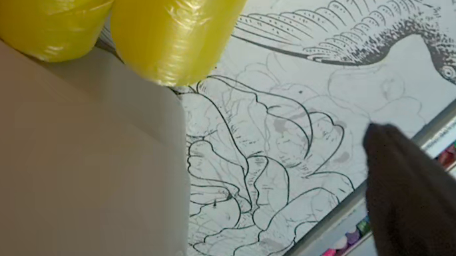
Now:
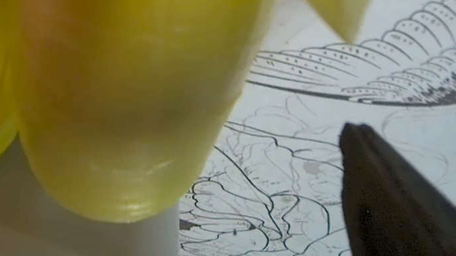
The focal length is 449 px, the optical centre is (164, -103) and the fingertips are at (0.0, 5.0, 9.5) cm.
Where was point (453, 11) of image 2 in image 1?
out of view
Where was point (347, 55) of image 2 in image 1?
[307, 19]
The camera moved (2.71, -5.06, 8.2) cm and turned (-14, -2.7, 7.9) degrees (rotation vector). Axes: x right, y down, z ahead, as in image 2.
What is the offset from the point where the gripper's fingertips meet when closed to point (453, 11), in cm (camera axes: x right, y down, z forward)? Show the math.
Match in image 1: out of view, so can't triangulate
Estimated depth ≈ 11.4 cm
Right of the camera ≈ 7.4 cm
Down from the camera ≈ 2.7 cm
Offset = (right, down, depth) − fingertips = (7.4, 2.7, 11.4) − (0.0, 5.0, 9.5) = (7.4, -2.3, 1.9) cm
Would the fingertips close on that exact spot? no
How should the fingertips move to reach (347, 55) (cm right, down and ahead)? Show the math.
Match in image 1: (307, 19)
Lens distortion: small
With the camera's turn undone = (307, 19) rotated by (14, 2.7, -7.9) degrees = (334, -114)
Parallax in y = -114 − 55 = -169 px
Pixels from centre = -114 − (-103) = -11 px
Depth = (focal length × move down − pixels from centre × move ahead) / parallax = (449 × (-5.06) − (-11) × 8.2) / (-169) = (-2271.94 − (-90.2)) / (-169) = -2181.74 / (-169) = 12.9 cm
Right of the camera ≈ 5.3 cm
Down from the camera ≈ 4.3 cm
Offset = (right, down, depth) − fingertips = (5.3, 4.3, 12.9) − (0.0, 5.0, 9.5) = (5.3, -0.7, 3.4) cm
Would the fingertips close on that exact spot? no
